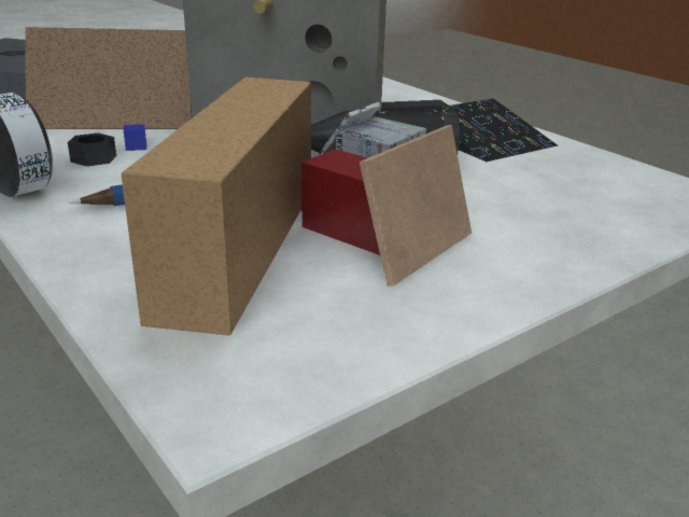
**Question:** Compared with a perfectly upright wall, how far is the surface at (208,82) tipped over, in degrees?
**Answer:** About 0°.

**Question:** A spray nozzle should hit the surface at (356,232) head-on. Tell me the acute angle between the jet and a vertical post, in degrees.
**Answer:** About 90°.

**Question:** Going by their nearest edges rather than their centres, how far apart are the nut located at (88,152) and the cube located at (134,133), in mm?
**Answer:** About 16 mm.

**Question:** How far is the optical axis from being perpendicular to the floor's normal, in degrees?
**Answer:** About 27°.

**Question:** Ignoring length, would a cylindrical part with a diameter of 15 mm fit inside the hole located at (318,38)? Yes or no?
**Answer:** Yes.

